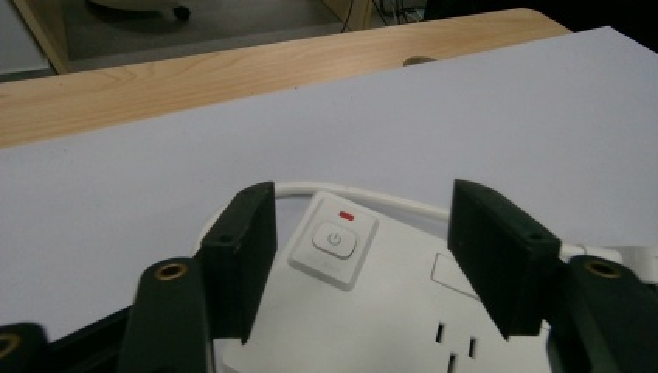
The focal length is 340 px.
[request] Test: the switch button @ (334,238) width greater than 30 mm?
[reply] No.
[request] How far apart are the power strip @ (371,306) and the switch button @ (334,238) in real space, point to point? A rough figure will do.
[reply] Roughly 31 mm in a straight line.
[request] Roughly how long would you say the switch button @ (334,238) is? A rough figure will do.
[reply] Around 18 mm, longest side.
